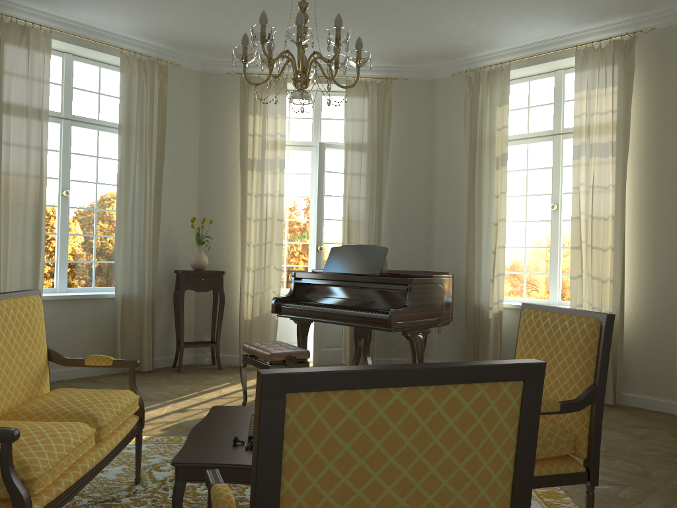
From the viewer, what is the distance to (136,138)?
248 inches

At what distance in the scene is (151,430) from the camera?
171 inches

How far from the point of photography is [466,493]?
1.33 meters

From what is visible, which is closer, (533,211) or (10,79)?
(10,79)

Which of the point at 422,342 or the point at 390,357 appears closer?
the point at 422,342

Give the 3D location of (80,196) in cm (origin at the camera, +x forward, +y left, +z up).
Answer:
(635, 279, 62)

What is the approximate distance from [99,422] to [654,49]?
5523 millimetres

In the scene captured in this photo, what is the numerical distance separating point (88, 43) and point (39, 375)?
4.20 m

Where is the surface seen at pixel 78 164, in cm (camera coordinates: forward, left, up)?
(632, 281, 97)

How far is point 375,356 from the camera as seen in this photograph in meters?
7.07

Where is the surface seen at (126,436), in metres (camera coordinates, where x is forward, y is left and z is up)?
(2.97, 1.07, -0.92)

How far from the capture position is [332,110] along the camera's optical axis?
739 centimetres

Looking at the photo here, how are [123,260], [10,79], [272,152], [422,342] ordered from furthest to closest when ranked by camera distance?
[272,152]
[123,260]
[10,79]
[422,342]

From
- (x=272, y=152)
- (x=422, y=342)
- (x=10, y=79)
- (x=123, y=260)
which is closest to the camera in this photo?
(x=422, y=342)

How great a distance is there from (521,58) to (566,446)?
4.61 metres

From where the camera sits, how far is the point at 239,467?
229 cm

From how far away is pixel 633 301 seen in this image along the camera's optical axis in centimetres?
548

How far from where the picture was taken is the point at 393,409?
1.24 meters

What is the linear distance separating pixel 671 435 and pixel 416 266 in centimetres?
327

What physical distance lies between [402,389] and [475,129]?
18.6 feet

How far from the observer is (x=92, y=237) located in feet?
21.2

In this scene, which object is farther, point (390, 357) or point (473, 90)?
point (390, 357)

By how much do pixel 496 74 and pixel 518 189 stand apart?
1.29 m
